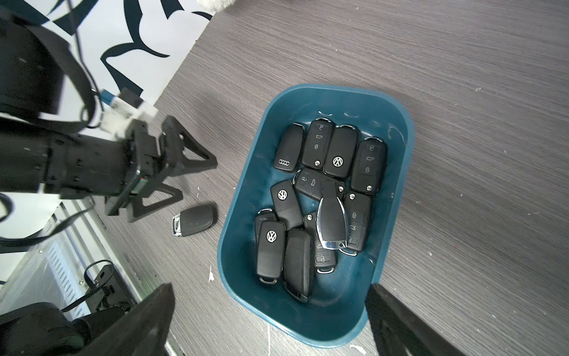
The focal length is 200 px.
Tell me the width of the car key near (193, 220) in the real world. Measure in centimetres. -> 4.0 cm.
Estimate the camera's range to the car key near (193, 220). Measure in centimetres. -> 31.5 cm.
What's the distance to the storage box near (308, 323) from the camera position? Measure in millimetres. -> 204 mm.
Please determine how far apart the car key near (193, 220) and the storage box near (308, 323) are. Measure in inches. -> 8.3 in.
